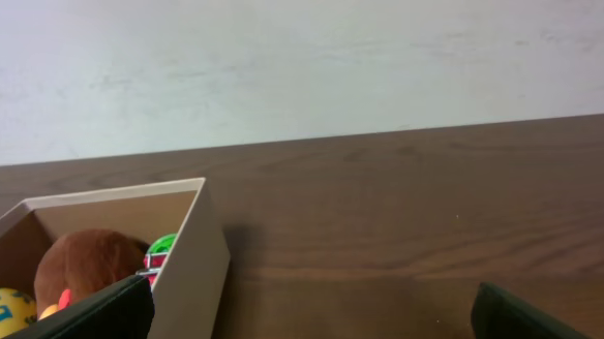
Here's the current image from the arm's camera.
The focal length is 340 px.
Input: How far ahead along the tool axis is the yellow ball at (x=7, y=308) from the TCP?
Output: It's 103 millimeters.
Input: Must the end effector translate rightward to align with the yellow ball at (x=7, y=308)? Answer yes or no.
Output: No
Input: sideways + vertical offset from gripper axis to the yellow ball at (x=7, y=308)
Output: It's 211 millimeters left and 106 millimeters down.
